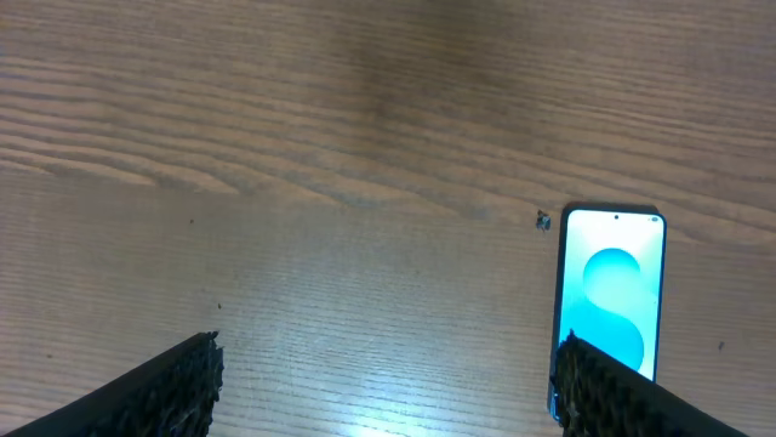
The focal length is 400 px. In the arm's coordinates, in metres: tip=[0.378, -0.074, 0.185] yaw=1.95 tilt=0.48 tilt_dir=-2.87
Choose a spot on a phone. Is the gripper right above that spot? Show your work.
Phone: pixel (612, 232)
Going straight down, the gripper lands at: (374, 271)
Gap right in the picture: about 0.171 m
Gap up in the picture: about 0.030 m
Picture right, in the arm's axes = (cos(yaw), sin(yaw)) = (cos(1.95), sin(1.95)) = (-0.370, 0.929)
Picture up, in the arm's axes = (-sin(yaw), cos(yaw)) = (-0.929, -0.370)
Move = gap right * picture right + gap up * picture up = 0.171 * (-0.370, 0.929) + 0.030 * (-0.929, -0.370) = (-0.091, 0.148) m
Goal = tip + move = (0.378, -0.074) + (-0.091, 0.148) = (0.287, 0.074) m
Distance to move = sqrt((-0.091)^2 + 0.148^2) = 0.174 m
Lined up (within 0.02 m)? 0.174 >= 0.02, so no
